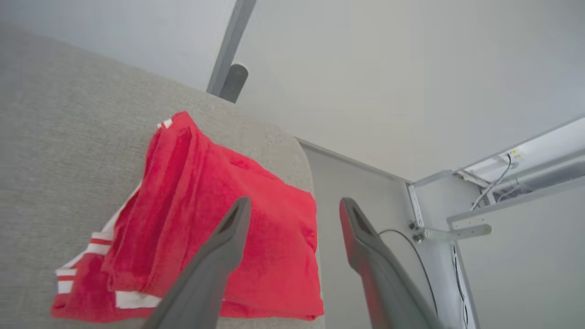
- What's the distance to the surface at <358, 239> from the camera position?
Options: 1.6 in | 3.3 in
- 3.3 in
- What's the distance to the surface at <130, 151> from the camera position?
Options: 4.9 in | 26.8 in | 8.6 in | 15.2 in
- 8.6 in
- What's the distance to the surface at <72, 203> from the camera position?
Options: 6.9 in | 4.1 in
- 6.9 in
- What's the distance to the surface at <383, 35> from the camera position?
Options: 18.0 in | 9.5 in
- 18.0 in
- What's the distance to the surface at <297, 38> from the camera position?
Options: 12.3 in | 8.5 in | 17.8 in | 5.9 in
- 17.8 in
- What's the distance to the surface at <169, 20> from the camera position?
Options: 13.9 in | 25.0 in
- 13.9 in
